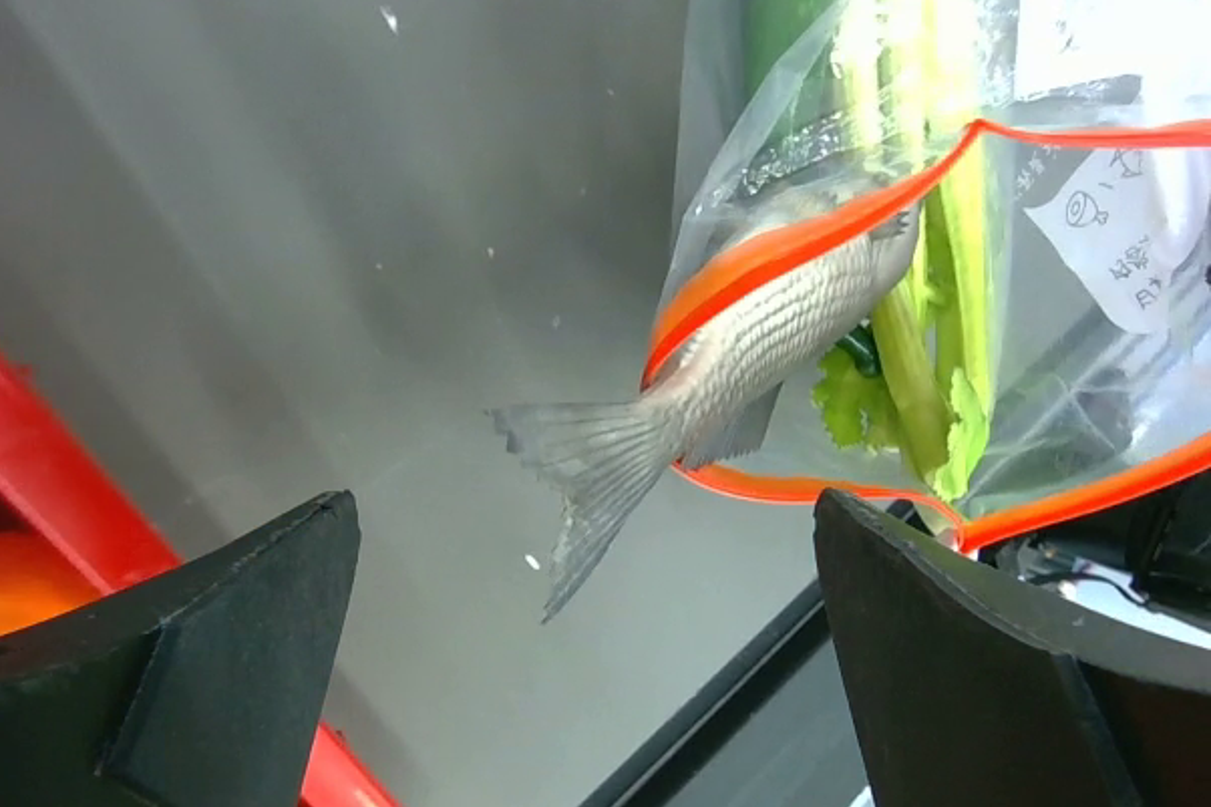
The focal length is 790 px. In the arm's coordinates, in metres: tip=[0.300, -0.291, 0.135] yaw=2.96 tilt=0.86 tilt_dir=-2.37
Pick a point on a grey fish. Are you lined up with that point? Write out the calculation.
Grey fish: pixel (703, 413)
Where the gripper would land if lowered straight down: (377, 407)
Offset right in the picture: about 0.052 m
Offset up in the picture: about 0.008 m
Picture right, in the arm's axes = (cos(yaw), sin(yaw)) = (cos(2.96), sin(2.96)) = (-0.984, 0.181)
Picture up, in the arm's axes = (-sin(yaw), cos(yaw)) = (-0.181, -0.984)
Move = offset right * picture right + offset up * picture up = 0.052 * (-0.984, 0.181) + 0.008 * (-0.181, -0.984) = (-0.053, 0.002) m
Target = tip + move = (0.300, -0.291) + (-0.053, 0.002) = (0.247, -0.289) m
Length of the move = sqrt((-0.053)^2 + 0.002^2) = 0.053 m
Lined up (within 0.02 m)? 0.053 >= 0.02, so no
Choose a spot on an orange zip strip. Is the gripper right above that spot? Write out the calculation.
Orange zip strip: pixel (761, 258)
Where the gripper would land if lowered straight down: (377, 407)
Offset right in the picture: about 0.049 m
Offset up in the picture: about 0.047 m
Picture right, in the arm's axes = (cos(yaw), sin(yaw)) = (cos(2.96), sin(2.96)) = (-0.984, 0.181)
Picture up, in the arm's axes = (-sin(yaw), cos(yaw)) = (-0.181, -0.984)
Move = offset right * picture right + offset up * picture up = 0.049 * (-0.984, 0.181) + 0.047 * (-0.181, -0.984) = (-0.057, -0.037) m
Target = tip + move = (0.300, -0.291) + (-0.057, -0.037) = (0.243, -0.328) m
Length of the move = sqrt((-0.057)^2 + (-0.037)^2) = 0.068 m
Lined up (within 0.02 m)? 0.068 >= 0.02, so no
